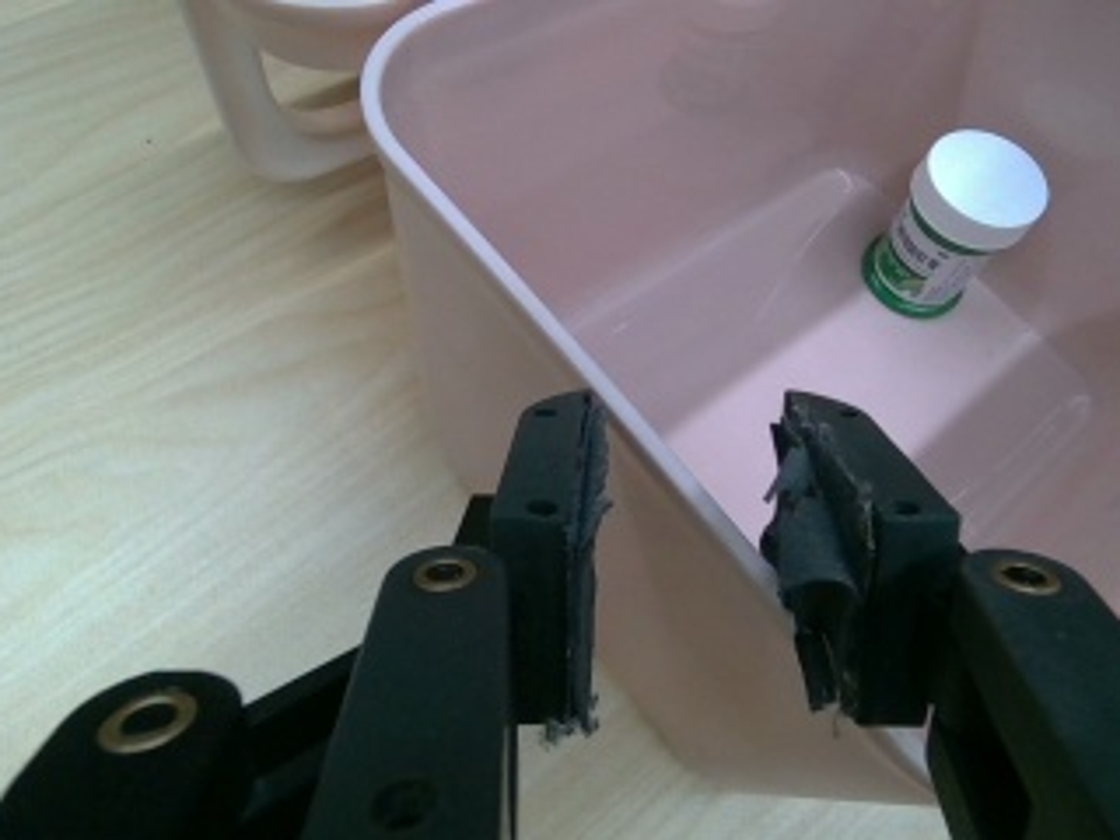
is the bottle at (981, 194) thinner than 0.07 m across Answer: Yep
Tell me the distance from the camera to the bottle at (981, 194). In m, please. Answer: Roughly 0.237 m from the viewpoint.
